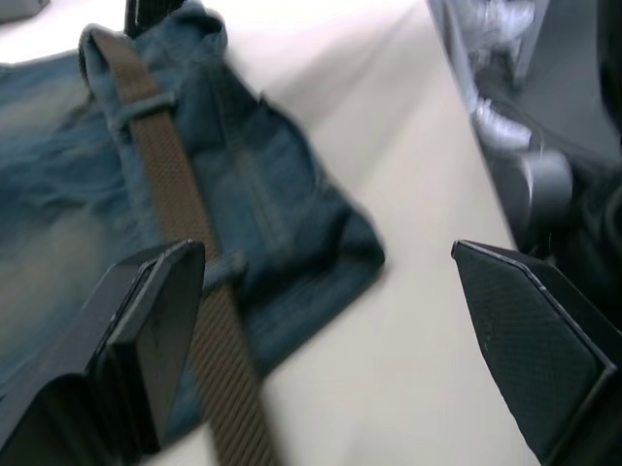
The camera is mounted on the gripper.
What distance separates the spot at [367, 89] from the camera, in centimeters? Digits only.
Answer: 31.2
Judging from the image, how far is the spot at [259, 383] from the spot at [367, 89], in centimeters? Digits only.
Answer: 24.2
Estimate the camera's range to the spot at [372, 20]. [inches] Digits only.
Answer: 15.3
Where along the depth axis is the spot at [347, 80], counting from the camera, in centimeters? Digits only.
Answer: 32.6
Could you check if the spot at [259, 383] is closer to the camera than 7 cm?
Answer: no
